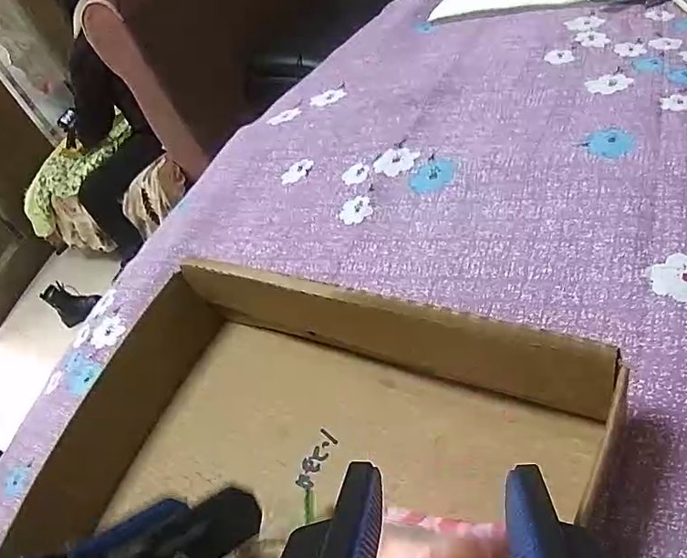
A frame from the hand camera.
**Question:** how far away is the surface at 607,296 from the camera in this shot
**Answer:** 7.1 inches.

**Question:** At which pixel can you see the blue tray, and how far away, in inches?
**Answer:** No blue tray visible.

